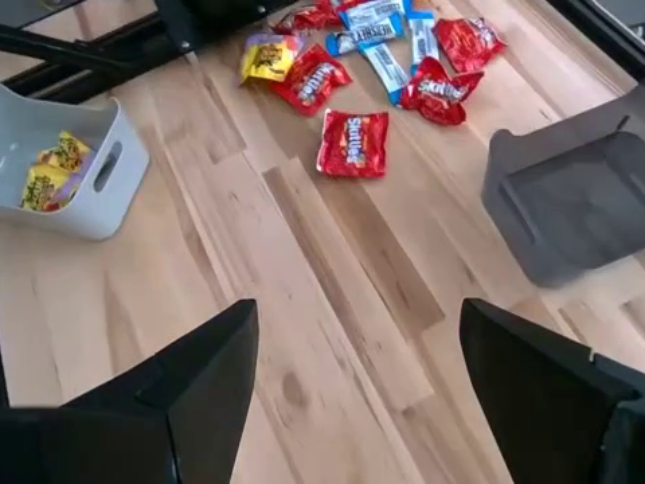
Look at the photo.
The depth of the surface at [303, 395] is 0.385 metres.
With the surface at [578, 246] set to zero depth, the surface at [85, 113] sits at 0.070 metres.
As far as I can tell, the surface at [430, 436] is 0.360 metres from the camera.
The Euclidean distance from the surface at [578, 246] to the surface at [165, 156] measures 0.445 metres.
When the surface at [85, 320] and the surface at [165, 156] are compared by camera distance, the farther is the surface at [165, 156].
